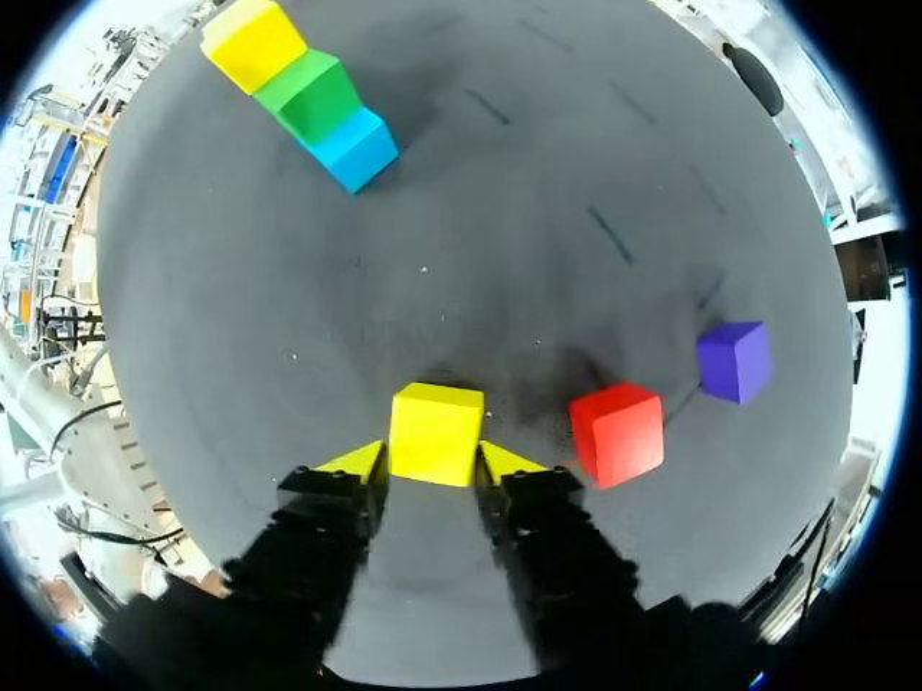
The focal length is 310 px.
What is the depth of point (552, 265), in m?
0.122
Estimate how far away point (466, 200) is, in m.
0.126
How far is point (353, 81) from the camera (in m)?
0.131
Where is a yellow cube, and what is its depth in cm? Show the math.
Position in the image: (437, 421)
Endpoints: (391, 427), (477, 440)
Span in pixels = sqrt((477 - 391)^2 + (440 - 427)^2) = 87 px
Actual span ≈ 2.9 cm
Depth = focal length * actual span / span in pixels = 310 * 2.9 / 87 = 10.3 cm
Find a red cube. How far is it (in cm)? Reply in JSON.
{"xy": [615, 421], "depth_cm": 9.1}
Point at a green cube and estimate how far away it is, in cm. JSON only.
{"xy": [311, 97], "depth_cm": 7.8}
